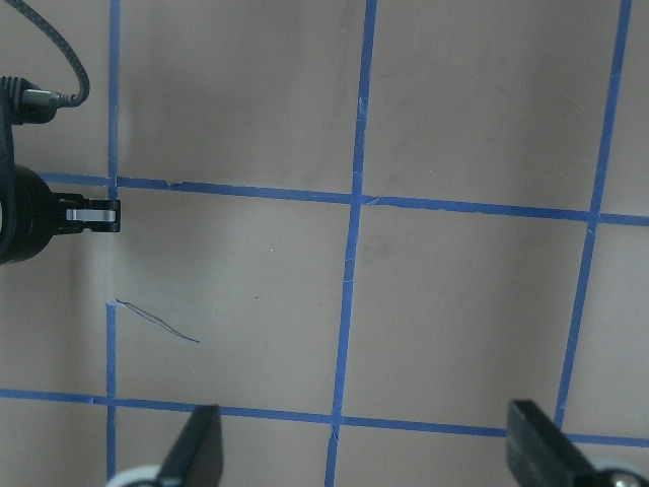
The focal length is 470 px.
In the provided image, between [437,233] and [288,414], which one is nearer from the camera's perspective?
[437,233]

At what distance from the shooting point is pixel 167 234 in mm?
481

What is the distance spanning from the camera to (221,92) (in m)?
0.457

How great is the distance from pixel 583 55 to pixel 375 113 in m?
0.205

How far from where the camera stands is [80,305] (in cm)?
49.4

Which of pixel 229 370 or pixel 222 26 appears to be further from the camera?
pixel 229 370

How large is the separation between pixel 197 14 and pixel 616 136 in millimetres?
422

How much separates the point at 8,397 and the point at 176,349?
0.199 meters

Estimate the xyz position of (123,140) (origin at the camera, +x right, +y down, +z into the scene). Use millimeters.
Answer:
(-206, -99, 466)

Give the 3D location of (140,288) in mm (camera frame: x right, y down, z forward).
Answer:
(-199, 51, 490)

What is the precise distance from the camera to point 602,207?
469 mm

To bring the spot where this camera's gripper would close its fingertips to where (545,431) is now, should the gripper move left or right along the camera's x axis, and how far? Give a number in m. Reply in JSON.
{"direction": "right", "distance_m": 0.046}

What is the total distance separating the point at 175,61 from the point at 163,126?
0.207 ft

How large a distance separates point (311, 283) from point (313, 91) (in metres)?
0.192

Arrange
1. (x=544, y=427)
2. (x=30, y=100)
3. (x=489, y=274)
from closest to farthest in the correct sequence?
(x=544, y=427) < (x=30, y=100) < (x=489, y=274)

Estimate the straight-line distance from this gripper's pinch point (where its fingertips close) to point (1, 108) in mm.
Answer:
307

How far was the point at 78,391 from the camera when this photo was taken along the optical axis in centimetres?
51.0

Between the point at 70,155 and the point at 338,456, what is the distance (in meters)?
0.423

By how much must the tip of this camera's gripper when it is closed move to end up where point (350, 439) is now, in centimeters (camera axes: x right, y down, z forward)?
(1.1, 15.9, 35.4)

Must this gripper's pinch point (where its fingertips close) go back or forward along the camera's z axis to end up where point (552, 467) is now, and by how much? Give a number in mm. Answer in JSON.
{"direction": "back", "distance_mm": 43}

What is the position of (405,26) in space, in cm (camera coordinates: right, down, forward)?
(7.1, -20.3, 44.5)

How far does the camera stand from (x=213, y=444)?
5.34 inches

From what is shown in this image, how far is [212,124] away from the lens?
0.462 m

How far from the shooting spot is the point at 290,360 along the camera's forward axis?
500mm

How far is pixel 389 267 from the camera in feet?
1.582

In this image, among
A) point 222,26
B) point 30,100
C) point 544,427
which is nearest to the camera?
point 544,427
